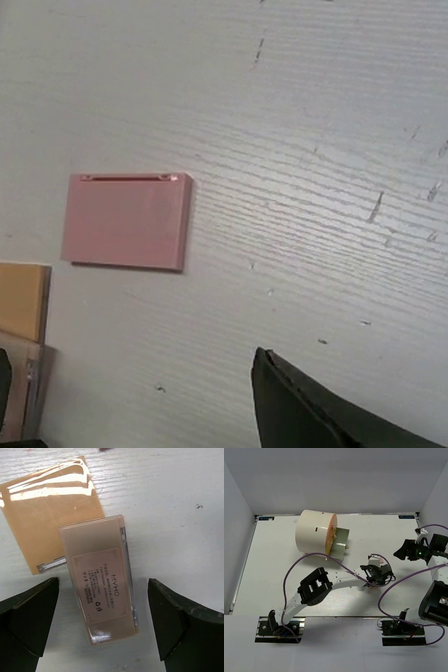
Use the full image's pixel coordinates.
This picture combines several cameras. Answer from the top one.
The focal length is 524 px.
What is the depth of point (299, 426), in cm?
10.7
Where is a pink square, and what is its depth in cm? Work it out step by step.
Location: (130, 220)
Opposite edges: (123, 267), (131, 173)
Size in pixels = sqrt((131 - 123)**2 + (267 - 173)**2) = 94 px
Physical size ~ 5.2 cm
Depth = focal length * physical size / size in pixels = 524 * 5.2 / 94 = 29.0 cm
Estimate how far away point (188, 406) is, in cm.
28.0
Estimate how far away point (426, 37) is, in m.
0.241
